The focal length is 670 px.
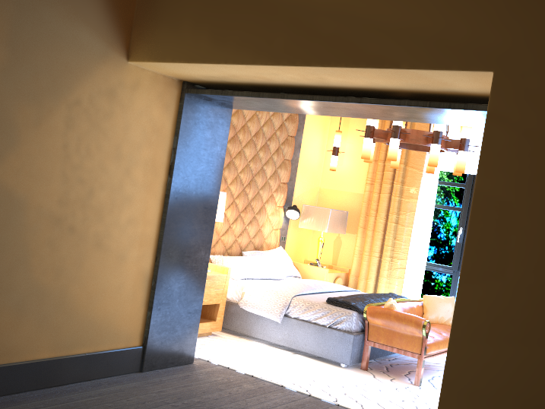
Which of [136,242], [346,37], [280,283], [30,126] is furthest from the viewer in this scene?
[280,283]

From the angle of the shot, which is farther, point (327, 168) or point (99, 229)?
point (327, 168)

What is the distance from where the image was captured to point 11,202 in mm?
4010

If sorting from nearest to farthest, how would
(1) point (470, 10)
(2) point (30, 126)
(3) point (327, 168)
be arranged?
(1) point (470, 10), (2) point (30, 126), (3) point (327, 168)

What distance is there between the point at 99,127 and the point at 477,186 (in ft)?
8.22

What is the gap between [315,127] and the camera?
8.96 meters

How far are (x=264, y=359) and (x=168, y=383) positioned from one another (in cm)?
130

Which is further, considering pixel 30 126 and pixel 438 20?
pixel 30 126

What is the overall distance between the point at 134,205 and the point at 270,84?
4.23 feet

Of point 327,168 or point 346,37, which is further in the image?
point 327,168

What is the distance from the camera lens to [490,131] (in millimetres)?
3181

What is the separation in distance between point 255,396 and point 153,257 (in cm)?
127

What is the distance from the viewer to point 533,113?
3.08 m

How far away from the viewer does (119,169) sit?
4.66 meters

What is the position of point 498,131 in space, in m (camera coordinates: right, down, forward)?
(1.06, -0.35, 3.16)

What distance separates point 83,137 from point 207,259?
159cm

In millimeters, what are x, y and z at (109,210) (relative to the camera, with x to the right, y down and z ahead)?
(-1114, 45, 4630)

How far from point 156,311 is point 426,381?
2632 millimetres

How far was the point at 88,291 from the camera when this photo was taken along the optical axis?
4.57 m

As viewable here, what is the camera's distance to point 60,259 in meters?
4.35

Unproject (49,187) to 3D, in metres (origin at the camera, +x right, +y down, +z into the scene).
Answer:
(-1.38, -0.10, 4.21)

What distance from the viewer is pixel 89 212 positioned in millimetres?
4491

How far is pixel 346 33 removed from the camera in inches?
144
